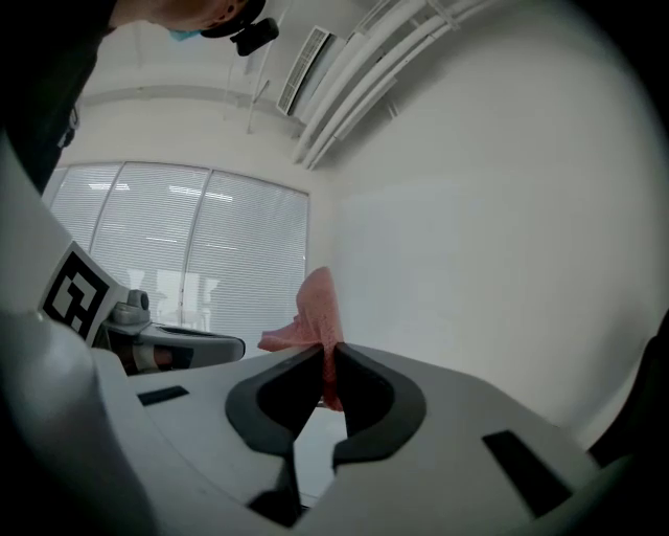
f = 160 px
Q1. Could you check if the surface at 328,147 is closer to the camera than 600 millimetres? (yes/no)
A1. No

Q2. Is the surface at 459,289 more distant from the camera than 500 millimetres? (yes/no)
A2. Yes

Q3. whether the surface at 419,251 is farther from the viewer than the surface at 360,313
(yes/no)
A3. No

